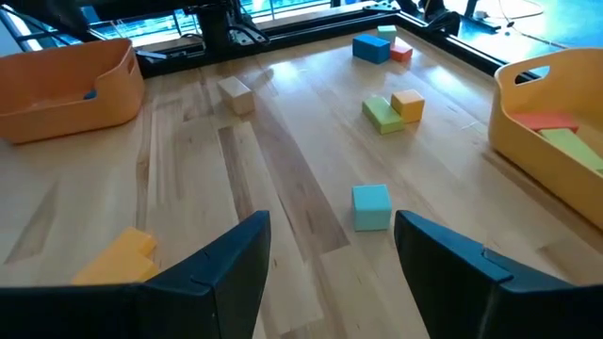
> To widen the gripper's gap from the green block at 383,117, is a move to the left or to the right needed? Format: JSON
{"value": "left"}
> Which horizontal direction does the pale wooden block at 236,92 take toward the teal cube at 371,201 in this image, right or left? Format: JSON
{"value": "right"}
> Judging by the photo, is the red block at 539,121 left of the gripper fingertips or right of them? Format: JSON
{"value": "right"}
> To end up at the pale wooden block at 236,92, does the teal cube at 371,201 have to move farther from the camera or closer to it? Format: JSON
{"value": "farther"}
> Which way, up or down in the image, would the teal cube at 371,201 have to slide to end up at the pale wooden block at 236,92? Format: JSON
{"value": "up"}
